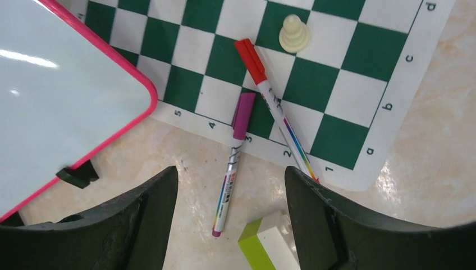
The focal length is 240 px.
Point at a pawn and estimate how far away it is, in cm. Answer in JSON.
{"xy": [294, 33], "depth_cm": 17.0}
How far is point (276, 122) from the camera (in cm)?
20.6
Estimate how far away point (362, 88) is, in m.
0.19
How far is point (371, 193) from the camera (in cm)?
20.1
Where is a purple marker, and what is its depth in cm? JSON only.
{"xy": [247, 97], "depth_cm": 20.8}
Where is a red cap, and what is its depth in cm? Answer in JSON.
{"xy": [243, 45], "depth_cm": 20.2}
